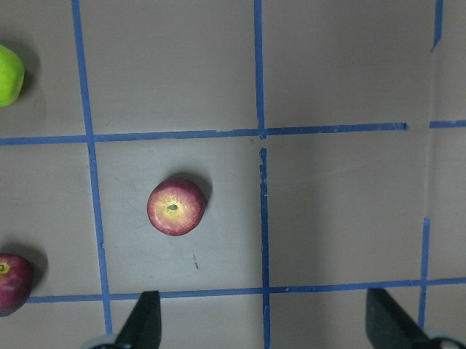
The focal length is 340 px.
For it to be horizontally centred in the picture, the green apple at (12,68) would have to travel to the right.
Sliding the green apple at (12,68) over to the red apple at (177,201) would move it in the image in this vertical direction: down.
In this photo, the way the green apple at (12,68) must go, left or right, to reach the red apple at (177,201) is right.
